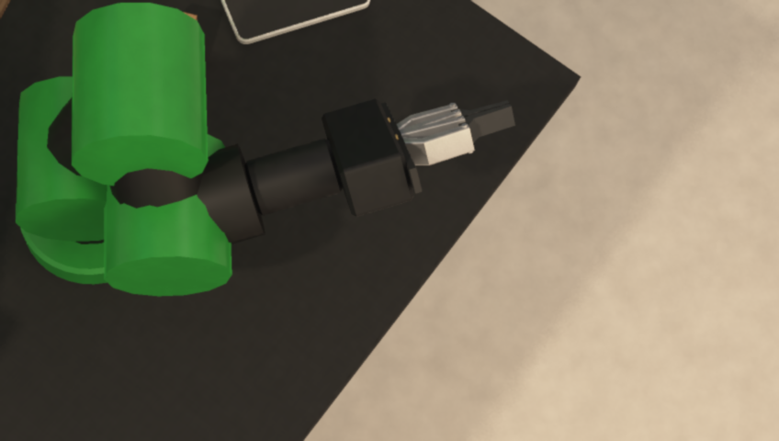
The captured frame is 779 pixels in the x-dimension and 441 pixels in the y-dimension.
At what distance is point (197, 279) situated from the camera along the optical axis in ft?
3.317

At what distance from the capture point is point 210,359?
45.12 inches

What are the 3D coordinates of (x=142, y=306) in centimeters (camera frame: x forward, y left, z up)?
(115.6, 22.5, -7.8)

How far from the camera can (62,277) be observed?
1149 mm

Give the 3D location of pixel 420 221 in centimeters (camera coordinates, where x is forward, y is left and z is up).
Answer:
(121.8, -3.0, -0.1)

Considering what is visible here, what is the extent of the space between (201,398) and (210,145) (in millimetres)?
252

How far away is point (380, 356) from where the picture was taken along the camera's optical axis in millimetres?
2124

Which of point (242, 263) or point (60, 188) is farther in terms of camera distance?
point (242, 263)

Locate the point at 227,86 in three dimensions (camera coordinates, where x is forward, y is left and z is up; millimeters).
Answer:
(1245, 159, 131)

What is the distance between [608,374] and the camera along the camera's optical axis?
2.160 m

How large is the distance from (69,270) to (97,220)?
10.8cm

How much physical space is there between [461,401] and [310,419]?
100.2 cm

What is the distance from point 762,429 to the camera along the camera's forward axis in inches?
84.95

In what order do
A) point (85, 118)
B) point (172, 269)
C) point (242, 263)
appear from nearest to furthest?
point (85, 118) → point (172, 269) → point (242, 263)

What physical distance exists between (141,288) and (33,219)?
0.105 metres

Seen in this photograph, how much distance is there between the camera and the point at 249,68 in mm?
1255

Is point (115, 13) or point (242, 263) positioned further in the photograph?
point (242, 263)

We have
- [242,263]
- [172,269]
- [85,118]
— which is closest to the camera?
[85,118]

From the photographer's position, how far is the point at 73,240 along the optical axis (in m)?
1.077

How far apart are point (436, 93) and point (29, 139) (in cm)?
42.3

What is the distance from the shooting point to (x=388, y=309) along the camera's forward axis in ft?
3.881

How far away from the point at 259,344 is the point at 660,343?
3.916 ft
